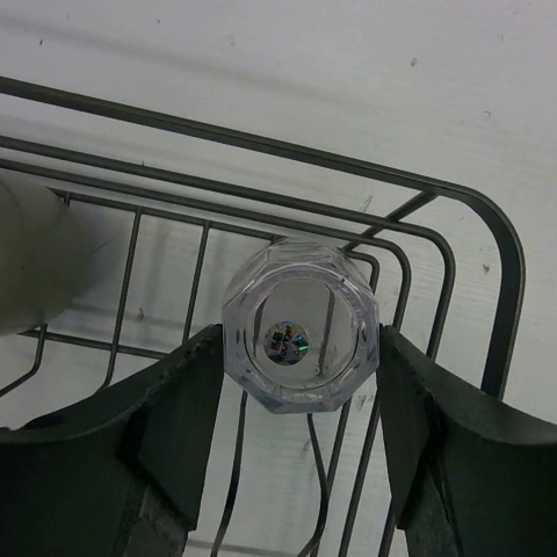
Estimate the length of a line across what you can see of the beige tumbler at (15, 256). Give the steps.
True size ≈ 5.7 cm
Edge pixels: (15, 175), (15, 332)
Size in pixels = 332 − 175 = 157 px
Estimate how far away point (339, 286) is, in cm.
14.4
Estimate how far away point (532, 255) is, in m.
0.23
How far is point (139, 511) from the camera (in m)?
0.07
